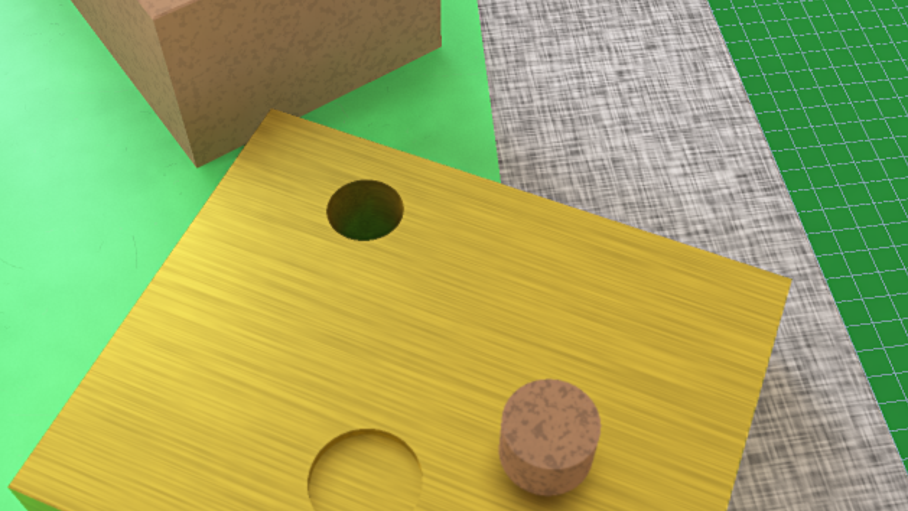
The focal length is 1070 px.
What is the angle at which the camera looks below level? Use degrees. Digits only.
55
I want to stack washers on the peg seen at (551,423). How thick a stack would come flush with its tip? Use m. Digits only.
0.020
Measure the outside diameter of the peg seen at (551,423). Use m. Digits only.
0.031
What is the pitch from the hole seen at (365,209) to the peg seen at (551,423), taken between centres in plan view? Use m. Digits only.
0.117
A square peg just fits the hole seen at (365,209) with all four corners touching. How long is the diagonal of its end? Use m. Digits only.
0.029
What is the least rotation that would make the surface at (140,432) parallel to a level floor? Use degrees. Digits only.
0
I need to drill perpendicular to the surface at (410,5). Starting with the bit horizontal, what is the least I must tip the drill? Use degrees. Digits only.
0
